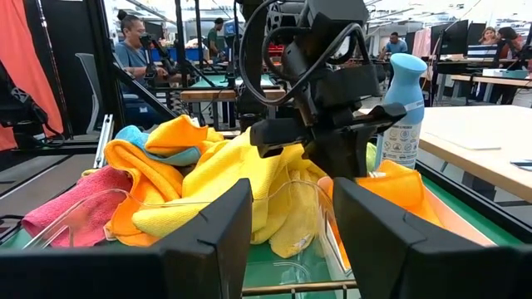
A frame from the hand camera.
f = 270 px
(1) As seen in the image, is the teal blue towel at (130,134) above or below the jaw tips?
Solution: above
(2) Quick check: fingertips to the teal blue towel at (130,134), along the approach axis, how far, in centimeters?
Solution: 31.1 cm
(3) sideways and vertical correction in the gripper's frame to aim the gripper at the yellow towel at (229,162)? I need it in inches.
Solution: 2.5 in to the left, 3.9 in down
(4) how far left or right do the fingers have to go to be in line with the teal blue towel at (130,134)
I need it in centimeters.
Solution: 22.7 cm to the left
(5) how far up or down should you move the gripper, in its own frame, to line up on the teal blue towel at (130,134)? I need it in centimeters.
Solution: 7.3 cm down
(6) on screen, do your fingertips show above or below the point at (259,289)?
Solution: above
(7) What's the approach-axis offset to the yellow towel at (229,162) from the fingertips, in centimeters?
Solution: 25.8 cm
